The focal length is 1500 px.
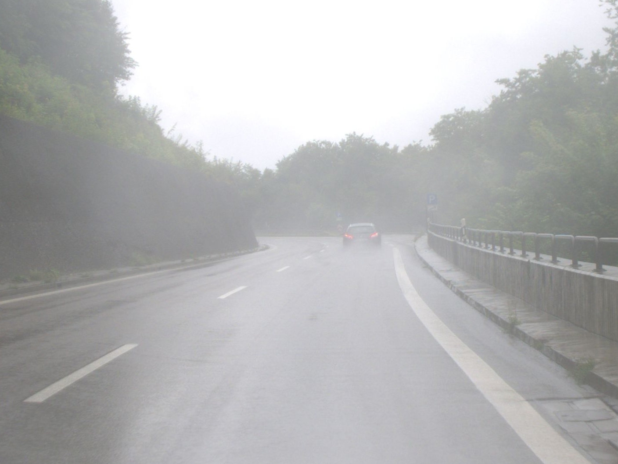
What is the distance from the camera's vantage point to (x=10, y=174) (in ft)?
126

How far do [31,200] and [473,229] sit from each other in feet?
38.7

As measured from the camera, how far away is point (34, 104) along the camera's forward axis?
62416mm

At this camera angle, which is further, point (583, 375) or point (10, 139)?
point (10, 139)

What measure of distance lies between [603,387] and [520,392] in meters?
0.86

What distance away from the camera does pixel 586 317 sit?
1933cm

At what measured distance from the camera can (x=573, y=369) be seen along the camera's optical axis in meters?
15.2

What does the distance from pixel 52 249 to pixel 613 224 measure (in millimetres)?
18372

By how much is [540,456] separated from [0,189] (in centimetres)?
2870

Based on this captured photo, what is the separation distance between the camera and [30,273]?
1439 inches

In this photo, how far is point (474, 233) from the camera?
40.4 metres

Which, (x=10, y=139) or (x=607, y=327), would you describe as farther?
(x=10, y=139)

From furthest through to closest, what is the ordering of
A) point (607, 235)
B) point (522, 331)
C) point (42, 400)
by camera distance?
point (607, 235)
point (522, 331)
point (42, 400)

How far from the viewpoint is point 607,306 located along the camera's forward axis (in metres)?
17.3

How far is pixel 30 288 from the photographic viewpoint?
33089 millimetres

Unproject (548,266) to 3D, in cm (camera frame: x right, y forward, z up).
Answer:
(369, 2317, -53)

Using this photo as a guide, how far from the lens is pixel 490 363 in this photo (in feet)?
52.4

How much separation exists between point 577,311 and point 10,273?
18292 millimetres

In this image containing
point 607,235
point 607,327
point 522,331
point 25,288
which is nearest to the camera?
point 607,327

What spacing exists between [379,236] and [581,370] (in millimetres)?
54408

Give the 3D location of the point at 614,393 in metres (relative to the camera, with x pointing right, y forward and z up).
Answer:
(2.55, 12.55, -1.34)

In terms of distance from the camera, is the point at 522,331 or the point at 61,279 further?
the point at 61,279

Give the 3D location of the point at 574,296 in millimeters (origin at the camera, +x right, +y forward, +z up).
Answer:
(3571, 20258, -863)
